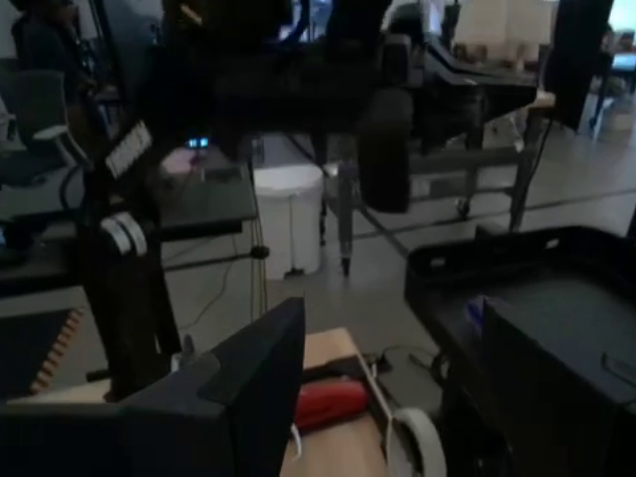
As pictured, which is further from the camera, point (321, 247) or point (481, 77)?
point (321, 247)

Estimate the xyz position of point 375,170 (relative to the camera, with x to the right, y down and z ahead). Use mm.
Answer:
(31, -36, 227)

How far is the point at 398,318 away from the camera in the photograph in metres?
2.20

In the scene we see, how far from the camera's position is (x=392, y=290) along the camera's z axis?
7.963 feet

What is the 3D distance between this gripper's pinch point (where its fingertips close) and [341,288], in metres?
2.39

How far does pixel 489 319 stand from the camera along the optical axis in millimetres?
94

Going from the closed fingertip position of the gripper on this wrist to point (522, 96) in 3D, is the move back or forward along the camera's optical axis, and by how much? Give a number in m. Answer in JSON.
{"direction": "forward", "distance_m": 0.154}

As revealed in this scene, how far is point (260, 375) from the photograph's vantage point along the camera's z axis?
2.83 inches

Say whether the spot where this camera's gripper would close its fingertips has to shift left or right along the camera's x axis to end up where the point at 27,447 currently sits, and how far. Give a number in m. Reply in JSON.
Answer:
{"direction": "left", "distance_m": 0.043}

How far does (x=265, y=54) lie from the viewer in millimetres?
282

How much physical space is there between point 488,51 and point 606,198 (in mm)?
1823

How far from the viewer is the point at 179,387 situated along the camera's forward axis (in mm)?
63

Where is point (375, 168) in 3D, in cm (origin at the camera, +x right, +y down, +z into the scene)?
(3.1, -3.7, 22.7)

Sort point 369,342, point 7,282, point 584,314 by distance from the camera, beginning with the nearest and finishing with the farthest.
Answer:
1. point 584,314
2. point 7,282
3. point 369,342

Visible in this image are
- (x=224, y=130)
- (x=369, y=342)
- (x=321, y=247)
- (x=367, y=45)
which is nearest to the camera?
(x=367, y=45)

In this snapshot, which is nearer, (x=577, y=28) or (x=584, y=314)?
(x=584, y=314)

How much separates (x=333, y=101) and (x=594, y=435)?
24.4 centimetres

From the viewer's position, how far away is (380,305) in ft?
7.60

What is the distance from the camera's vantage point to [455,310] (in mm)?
362

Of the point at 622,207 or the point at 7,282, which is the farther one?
the point at 622,207

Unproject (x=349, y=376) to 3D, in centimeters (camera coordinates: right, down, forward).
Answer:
(5.9, 25.6, 78.9)

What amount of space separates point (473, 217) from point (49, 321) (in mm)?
2722

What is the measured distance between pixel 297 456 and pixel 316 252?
6.335 feet

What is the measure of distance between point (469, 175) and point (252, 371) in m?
2.90

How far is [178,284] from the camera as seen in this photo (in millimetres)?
2573

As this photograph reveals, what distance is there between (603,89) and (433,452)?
564.1 centimetres

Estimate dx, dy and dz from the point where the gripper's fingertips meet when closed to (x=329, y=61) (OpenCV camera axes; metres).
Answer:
(-0.011, -0.129, 0.158)
